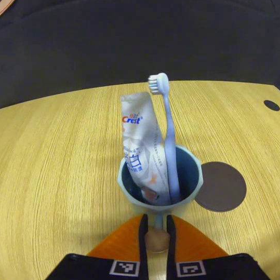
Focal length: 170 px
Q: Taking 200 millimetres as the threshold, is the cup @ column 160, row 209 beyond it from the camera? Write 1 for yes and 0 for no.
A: 0
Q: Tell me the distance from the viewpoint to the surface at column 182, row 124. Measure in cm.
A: roughly 34 centimetres
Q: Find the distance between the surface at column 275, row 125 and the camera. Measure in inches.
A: roughly 12 inches
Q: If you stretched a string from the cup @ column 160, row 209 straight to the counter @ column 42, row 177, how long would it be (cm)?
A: roughly 24 centimetres
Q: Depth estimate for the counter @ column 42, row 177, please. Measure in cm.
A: roughly 27 centimetres
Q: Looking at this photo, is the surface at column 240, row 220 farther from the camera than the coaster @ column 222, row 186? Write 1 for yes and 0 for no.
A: 0
